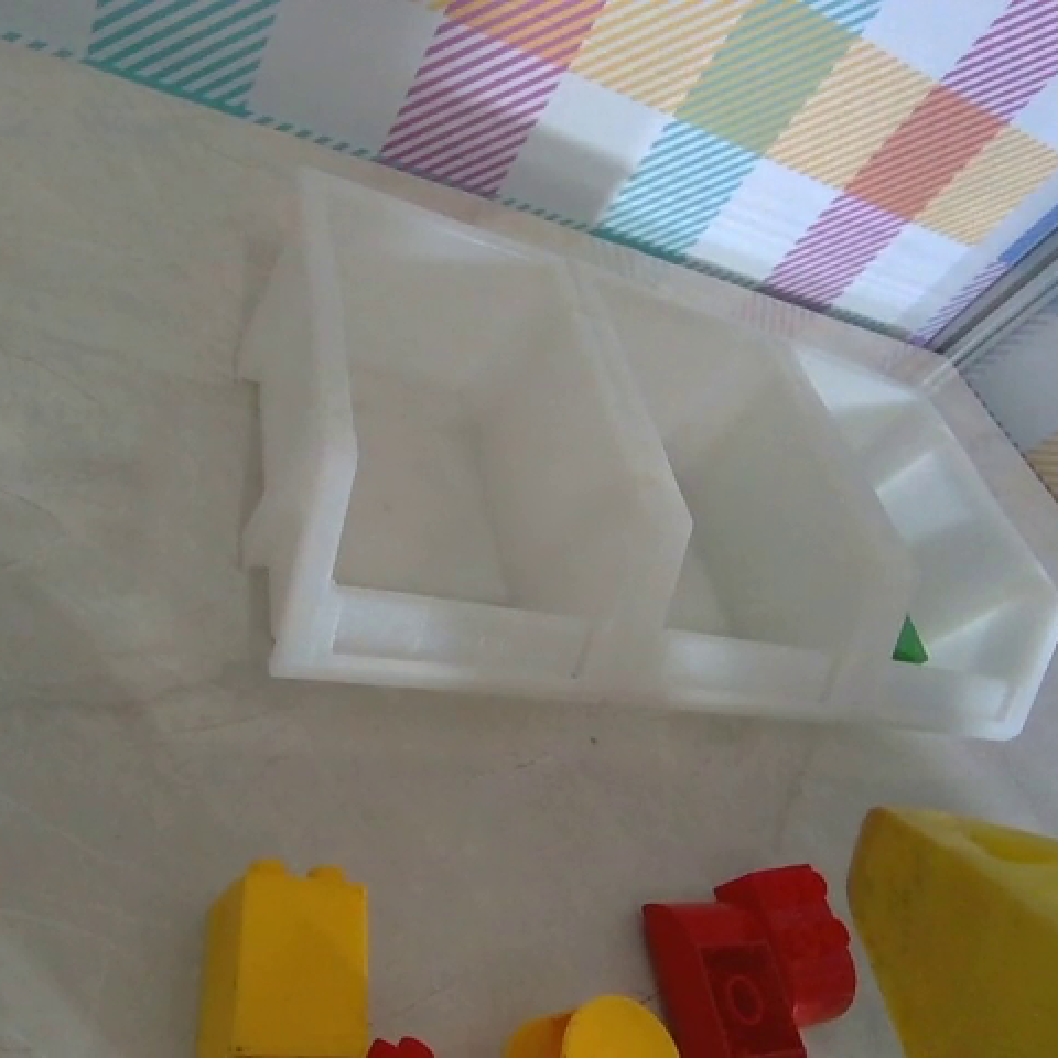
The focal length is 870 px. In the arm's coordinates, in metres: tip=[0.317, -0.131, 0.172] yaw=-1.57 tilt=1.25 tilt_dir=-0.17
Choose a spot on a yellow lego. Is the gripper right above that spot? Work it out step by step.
Yellow lego: at (285, 935)
Spot straight below the gripper: below the picture
Offset right in the picture ~ 0.028 m
Offset up in the picture ~ 0.030 m
Picture right, in the arm's axes = (cos(yaw), sin(yaw)) = (cos(-1.57), sin(-1.57)) = (0.001, -1.000)
Picture up, in the arm's axes = (-sin(yaw), cos(yaw)) = (1.000, 0.001)
Move = offset right * picture right + offset up * picture up = 0.028 * (0.001, -1.000) + 0.030 * (1.000, 0.001) = (0.030, -0.028) m
Goal = tip + move = (0.317, -0.131) + (0.030, -0.028) = (0.347, -0.159) m
Distance to move = sqrt(0.030**2 + (-0.028)**2) = 0.041 m
Lined up (within 0.02 m)? 0.041 >= 0.02, so no
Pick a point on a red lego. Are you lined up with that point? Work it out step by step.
Red lego: at (785, 898)
Spot straight below the gripper: below the picture
Offset right in the picture ~ 0.204 m
Offset up in the picture ~ 0.068 m
Picture right, in the arm's axes = (cos(yaw), sin(yaw)) = (cos(-1.57), sin(-1.57)) = (0.001, -1.000)
Picture up, in the arm's axes = (-sin(yaw), cos(yaw)) = (1.000, 0.001)
Move = offset right * picture right + offset up * picture up = 0.204 * (0.001, -1.000) + 0.068 * (1.000, 0.001) = (0.068, -0.204) m
Goal = tip + move = (0.317, -0.131) + (0.068, -0.204) = (0.385, -0.335) m
Distance to move = sqrt(0.068**2 + (-0.204)**2) = 0.215 m
Lined up (within 0.02 m)? 0.215 >= 0.02, so no
